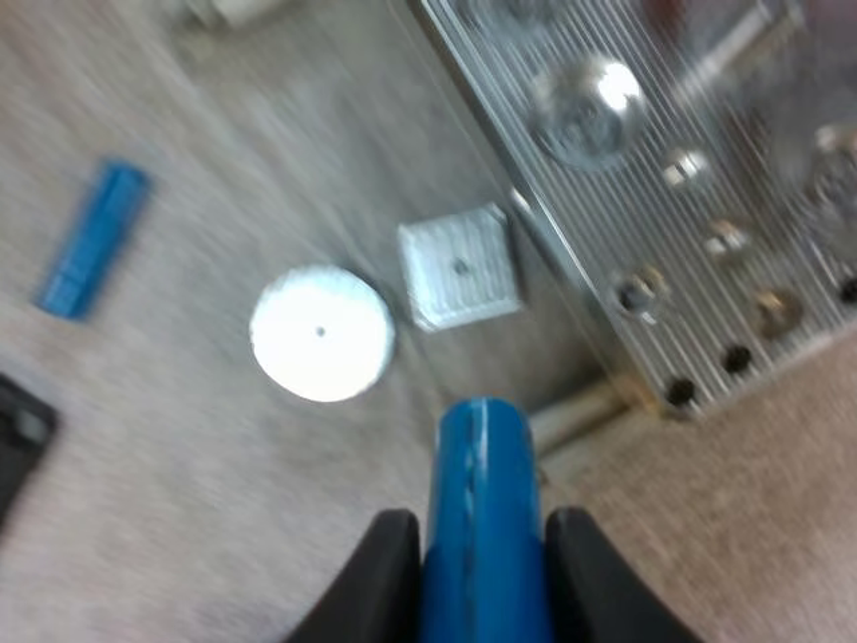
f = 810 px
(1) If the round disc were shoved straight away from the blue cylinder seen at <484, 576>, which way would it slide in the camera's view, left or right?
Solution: left
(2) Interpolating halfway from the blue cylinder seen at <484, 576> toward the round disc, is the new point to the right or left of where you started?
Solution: left
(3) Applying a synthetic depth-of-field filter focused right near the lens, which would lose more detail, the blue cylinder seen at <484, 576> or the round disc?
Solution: the round disc
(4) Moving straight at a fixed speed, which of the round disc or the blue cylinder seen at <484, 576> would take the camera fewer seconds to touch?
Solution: the blue cylinder
